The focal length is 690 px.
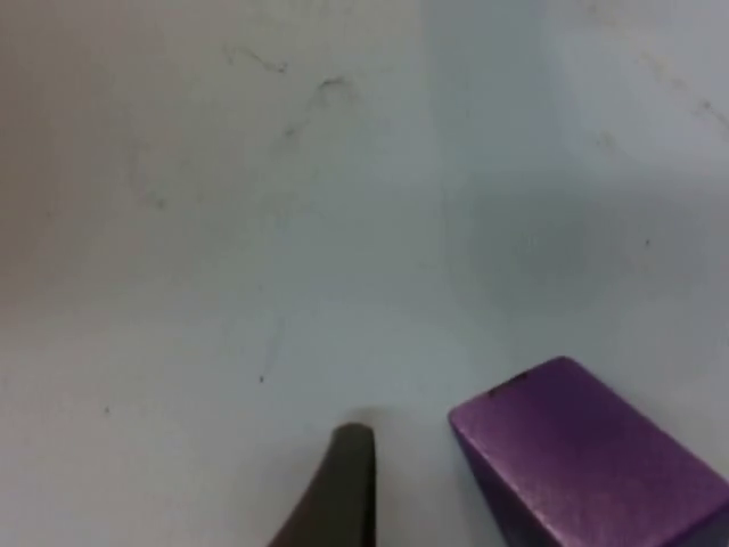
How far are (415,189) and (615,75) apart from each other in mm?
56

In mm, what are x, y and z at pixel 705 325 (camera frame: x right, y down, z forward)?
(72, 7, 147)

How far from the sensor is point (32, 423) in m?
0.113

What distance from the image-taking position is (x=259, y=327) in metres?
0.125

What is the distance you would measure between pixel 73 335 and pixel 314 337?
4.1cm

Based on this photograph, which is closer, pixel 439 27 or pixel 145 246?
pixel 145 246

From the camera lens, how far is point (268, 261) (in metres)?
0.128

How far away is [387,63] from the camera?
143mm

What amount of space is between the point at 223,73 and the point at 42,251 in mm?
47

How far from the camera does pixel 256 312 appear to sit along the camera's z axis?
12.5 centimetres

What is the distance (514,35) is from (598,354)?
0.233 feet

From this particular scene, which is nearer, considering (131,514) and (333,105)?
(131,514)

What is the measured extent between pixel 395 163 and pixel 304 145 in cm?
1.8

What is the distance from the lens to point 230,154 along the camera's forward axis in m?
0.131

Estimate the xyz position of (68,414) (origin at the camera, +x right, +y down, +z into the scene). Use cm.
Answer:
(-4.8, 2.0, 11.5)

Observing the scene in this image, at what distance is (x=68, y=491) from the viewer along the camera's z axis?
112 mm

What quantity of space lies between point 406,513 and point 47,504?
61 millimetres

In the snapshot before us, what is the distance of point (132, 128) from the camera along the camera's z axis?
12.7cm

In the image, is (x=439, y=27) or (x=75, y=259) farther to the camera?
(x=439, y=27)

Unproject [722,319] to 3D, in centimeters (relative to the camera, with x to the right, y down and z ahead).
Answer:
(7.6, 0.6, 14.8)

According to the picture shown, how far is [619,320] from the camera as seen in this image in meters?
0.142
